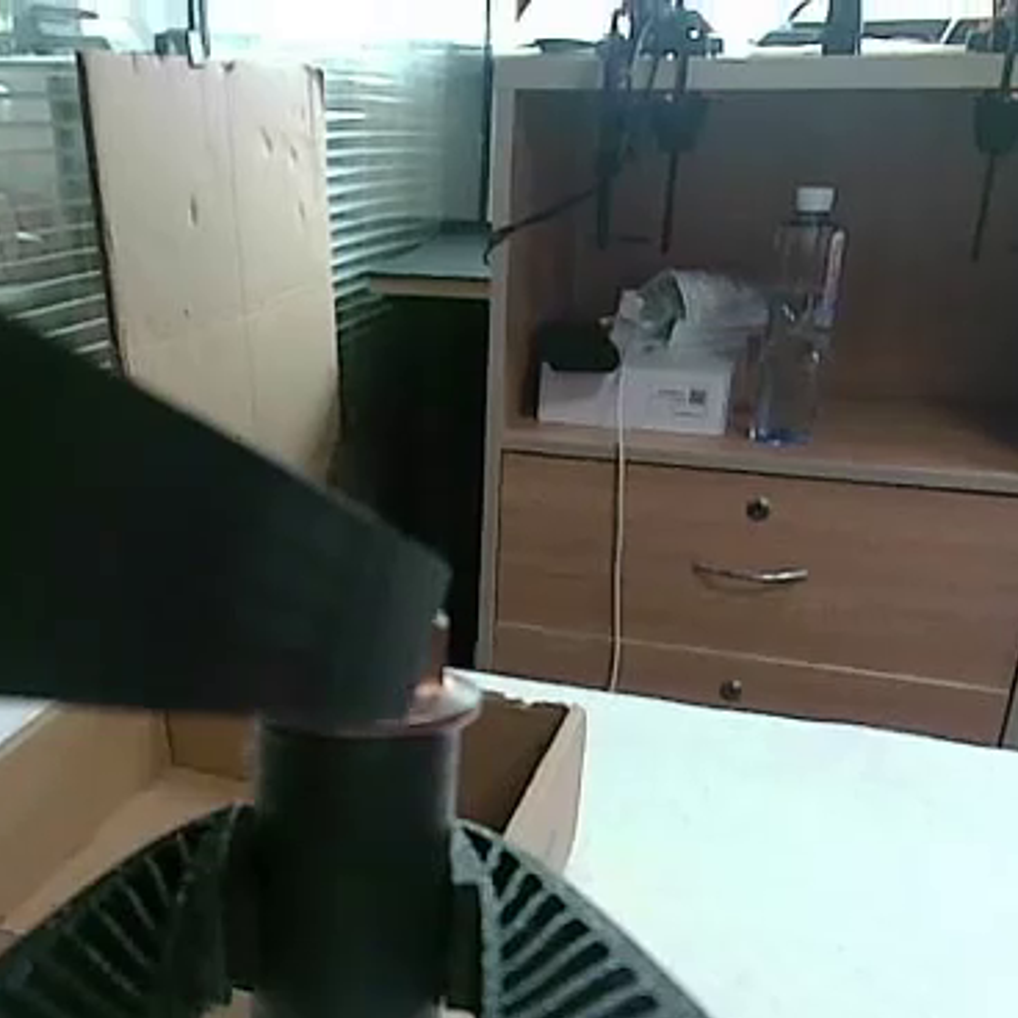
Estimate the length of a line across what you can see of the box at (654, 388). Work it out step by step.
Physical size ~ 25.9 cm
Edge pixels: (540, 380), (731, 394)
Size in pixels = sqrt((731 - 540)**2 + (394 - 380)**2) = 192 px
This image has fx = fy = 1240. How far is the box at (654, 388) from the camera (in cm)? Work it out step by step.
Depth = focal length * physical size / size in pixels = 1240 * 25.9 / 192 = 167.3 cm
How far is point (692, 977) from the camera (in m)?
0.347
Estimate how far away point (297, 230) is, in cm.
189.8
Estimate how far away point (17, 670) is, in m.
0.074
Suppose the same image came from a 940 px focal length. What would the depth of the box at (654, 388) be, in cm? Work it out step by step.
Depth = focal length * physical size / size in pixels = 940 * 25.9 / 192 = 126.8 cm
